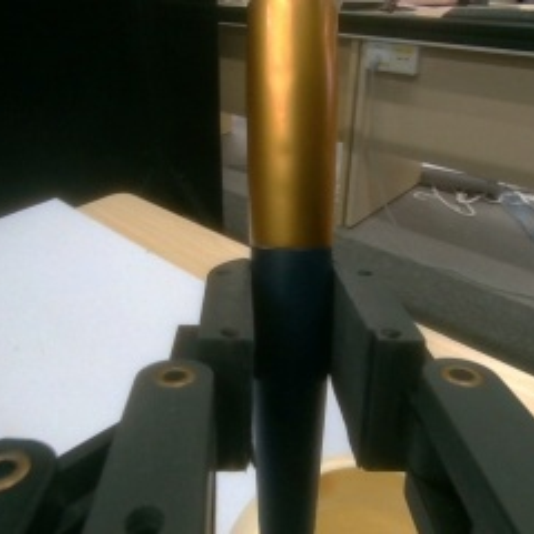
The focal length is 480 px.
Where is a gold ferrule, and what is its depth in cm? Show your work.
Position in the image: (292, 25)
Edges: (248, 124), (334, 124)
Span in the image = 334 - 248 = 86 px
True span ~ 1.5 cm
Depth = focal length * true span / span in the image = 480 * 1.5 / 86 = 8.4 cm
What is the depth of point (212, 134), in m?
1.44
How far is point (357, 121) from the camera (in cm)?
172.5
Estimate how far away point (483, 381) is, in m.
0.07
